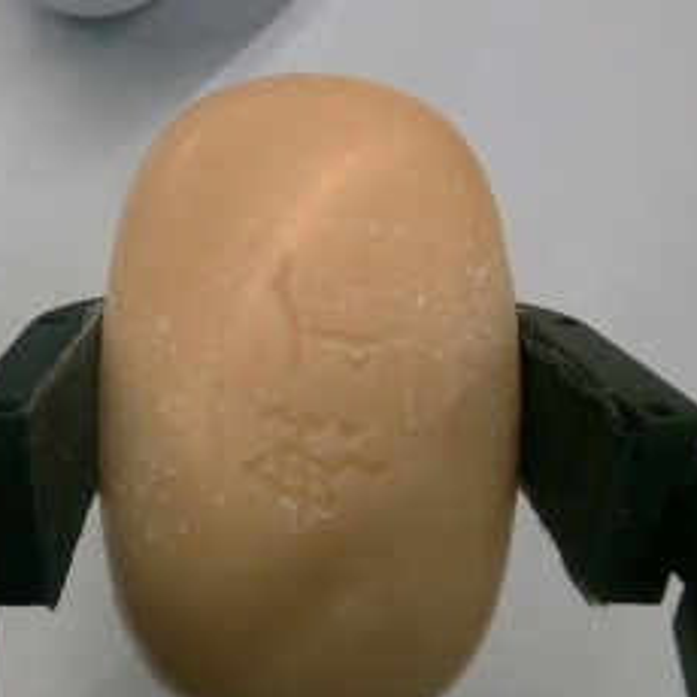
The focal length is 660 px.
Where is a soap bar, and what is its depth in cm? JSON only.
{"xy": [310, 368], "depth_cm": 8.0}
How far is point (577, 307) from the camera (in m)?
0.20
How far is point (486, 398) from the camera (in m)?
0.09
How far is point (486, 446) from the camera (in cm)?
8.7
